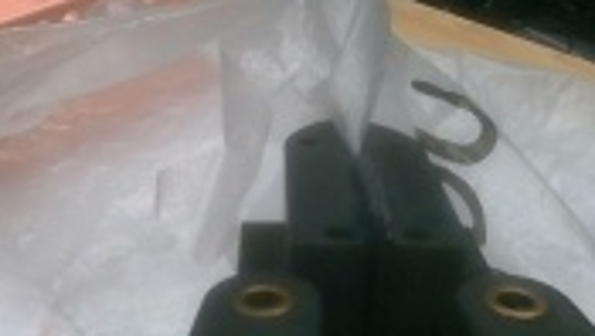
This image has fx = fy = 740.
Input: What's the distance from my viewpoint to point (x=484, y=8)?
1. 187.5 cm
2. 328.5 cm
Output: 1.
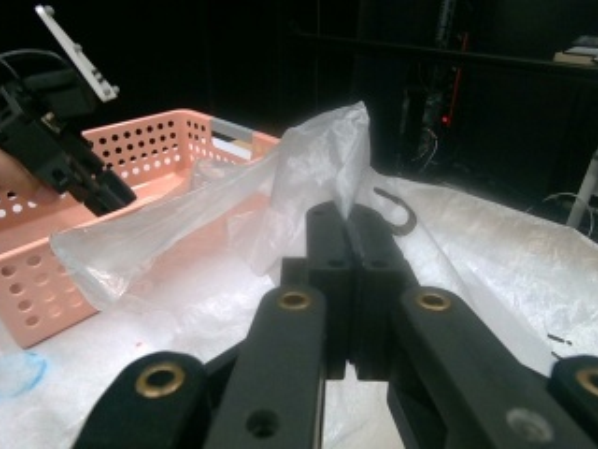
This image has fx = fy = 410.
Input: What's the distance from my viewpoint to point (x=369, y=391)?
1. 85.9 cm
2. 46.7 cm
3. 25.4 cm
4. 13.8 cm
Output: 3.
